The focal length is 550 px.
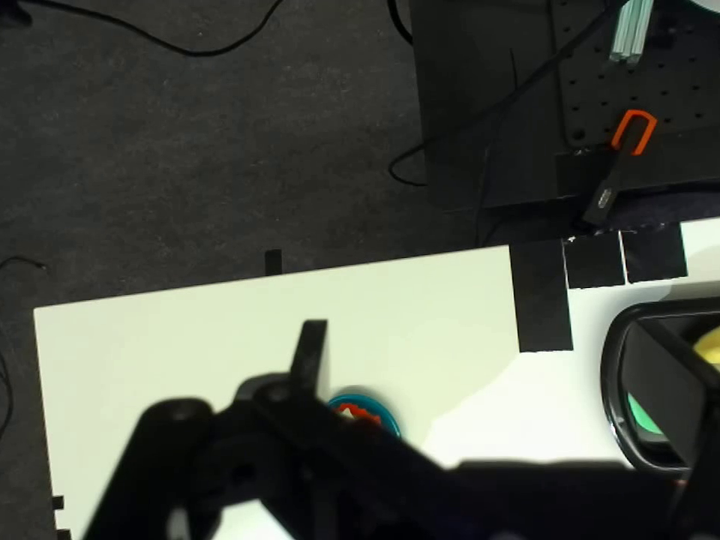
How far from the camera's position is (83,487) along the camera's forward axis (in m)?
0.71

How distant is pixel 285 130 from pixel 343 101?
0.18 m

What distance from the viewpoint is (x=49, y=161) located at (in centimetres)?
180.1

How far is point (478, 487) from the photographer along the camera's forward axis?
0.271ft

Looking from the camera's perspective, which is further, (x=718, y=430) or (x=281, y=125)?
(x=281, y=125)

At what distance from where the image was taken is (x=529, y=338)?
54.5 centimetres

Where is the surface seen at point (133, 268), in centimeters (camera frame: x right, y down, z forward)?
(-70.2, -0.6, 171.2)

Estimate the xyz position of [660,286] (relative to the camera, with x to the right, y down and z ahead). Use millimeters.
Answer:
(278, 16, 507)

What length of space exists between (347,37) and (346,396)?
1190 mm

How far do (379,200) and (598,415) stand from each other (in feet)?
3.36

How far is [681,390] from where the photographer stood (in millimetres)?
128

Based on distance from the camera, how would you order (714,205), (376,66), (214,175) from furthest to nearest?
(214,175) → (376,66) → (714,205)

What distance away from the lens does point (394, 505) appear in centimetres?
7.9

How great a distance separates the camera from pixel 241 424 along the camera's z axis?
0.11 meters

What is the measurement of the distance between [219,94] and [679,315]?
56.76 inches

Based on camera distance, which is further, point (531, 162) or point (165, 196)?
point (165, 196)

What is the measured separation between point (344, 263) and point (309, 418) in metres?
1.40

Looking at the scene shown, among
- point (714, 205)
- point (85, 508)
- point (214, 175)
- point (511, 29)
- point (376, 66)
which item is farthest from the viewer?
point (214, 175)

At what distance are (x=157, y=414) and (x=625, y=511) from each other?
0.275ft

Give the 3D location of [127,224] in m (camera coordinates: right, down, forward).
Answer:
(-0.721, -0.141, 1.716)

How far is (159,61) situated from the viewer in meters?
1.68

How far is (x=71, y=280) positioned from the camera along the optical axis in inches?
70.15

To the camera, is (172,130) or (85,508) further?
(172,130)
